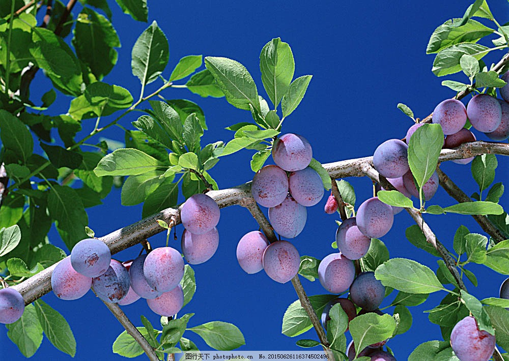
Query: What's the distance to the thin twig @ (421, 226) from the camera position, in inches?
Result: The depth is 25.1 inches.
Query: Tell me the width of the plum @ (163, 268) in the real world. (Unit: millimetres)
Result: Around 35 millimetres across.
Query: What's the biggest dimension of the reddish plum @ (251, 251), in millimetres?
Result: I'd put the reddish plum @ (251, 251) at 40 millimetres.
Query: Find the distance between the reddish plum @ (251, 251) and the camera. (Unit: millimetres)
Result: I'd say 679 millimetres.
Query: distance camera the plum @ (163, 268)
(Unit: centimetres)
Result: That's 61.7 centimetres.
